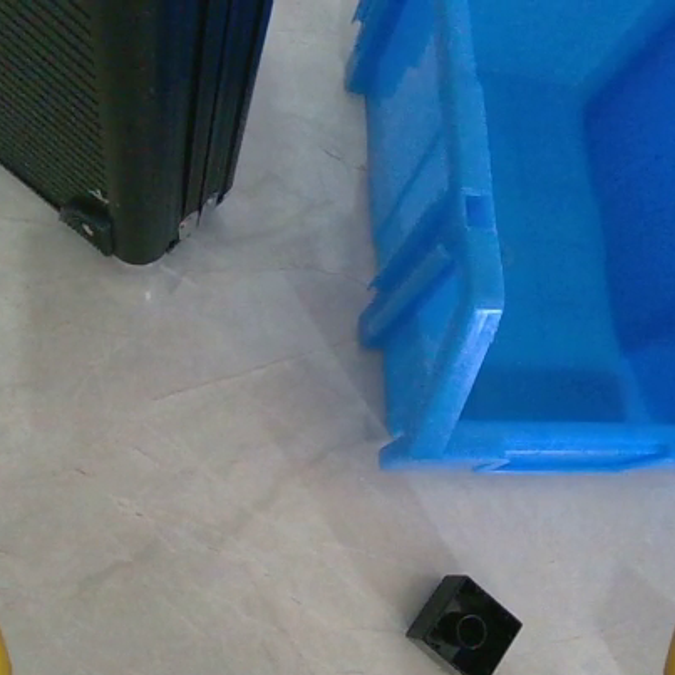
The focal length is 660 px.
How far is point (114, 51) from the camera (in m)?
0.16
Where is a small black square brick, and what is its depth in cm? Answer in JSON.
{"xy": [464, 628], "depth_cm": 26.0}
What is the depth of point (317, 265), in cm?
30.6
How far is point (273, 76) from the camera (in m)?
0.33
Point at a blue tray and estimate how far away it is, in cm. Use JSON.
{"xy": [625, 280], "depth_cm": 33.1}
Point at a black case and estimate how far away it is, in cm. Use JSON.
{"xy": [114, 104], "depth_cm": 17.4}
